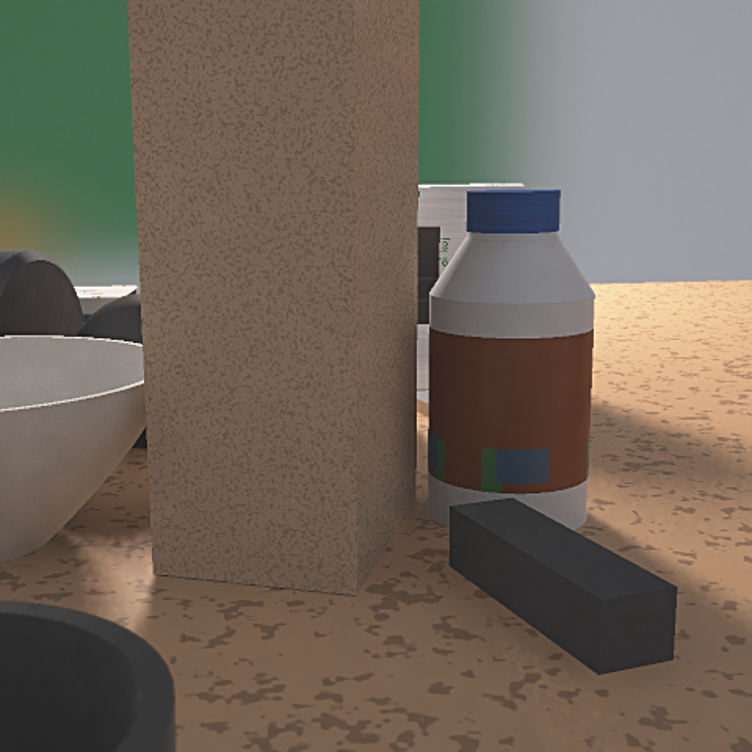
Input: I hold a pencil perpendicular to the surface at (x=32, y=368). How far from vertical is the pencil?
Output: 62°.
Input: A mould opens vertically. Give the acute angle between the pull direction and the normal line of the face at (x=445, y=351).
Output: 90°.
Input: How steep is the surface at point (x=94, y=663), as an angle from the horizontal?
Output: 89°.
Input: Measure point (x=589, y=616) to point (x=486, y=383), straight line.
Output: 3.9 inches.
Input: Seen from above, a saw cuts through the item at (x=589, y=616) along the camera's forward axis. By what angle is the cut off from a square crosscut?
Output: 66°.
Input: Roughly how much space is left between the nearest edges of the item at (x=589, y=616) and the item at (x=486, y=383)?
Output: 0.6 inches.
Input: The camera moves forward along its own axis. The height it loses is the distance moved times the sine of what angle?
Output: 11°.
